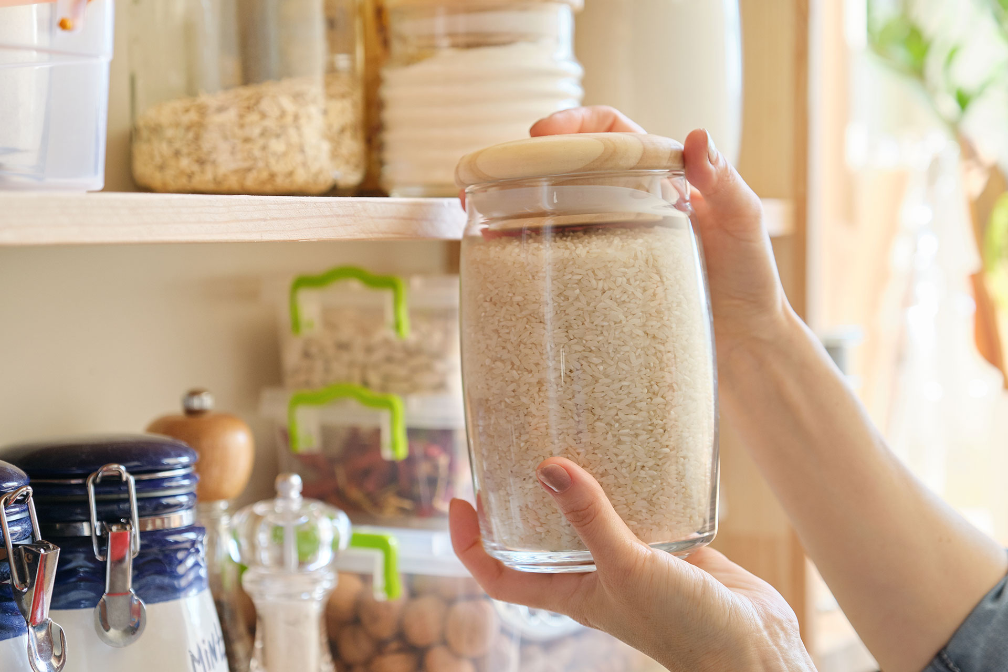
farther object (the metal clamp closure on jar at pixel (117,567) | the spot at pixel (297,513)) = The spot at pixel (297,513).
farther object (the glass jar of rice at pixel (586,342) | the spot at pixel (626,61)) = The spot at pixel (626,61).
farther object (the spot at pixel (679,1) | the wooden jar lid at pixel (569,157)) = The spot at pixel (679,1).
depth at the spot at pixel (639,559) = 66 centimetres.
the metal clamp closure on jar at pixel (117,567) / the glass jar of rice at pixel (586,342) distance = 23 centimetres.
